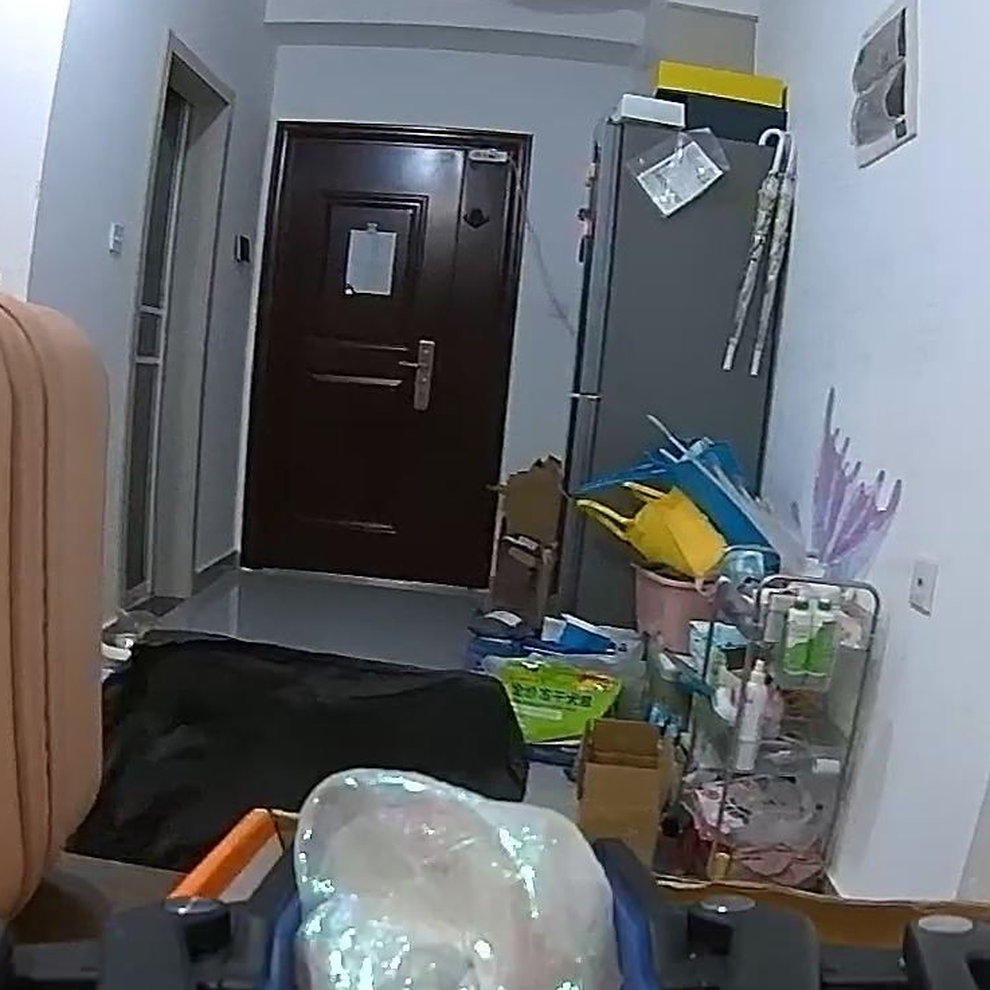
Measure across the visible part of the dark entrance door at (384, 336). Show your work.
Physical size ≈ 207.1 cm
Edges: (363, 577), (403, 130)
Apparent size = √((403 − 363)² + (577 − 130)²) = 449 px
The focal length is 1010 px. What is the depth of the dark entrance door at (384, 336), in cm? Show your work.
Distance from the camera = focal length × physical size / apparent size = 1010 × 207.1 / 449 = 465.9 cm
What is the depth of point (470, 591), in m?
4.621
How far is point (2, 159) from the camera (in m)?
2.202
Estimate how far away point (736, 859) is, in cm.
194.1
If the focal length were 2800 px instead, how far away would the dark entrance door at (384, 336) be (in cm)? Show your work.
Distance from the camera = focal length × physical size / apparent size = 2800 × 207.1 / 449 = 1291.5 cm
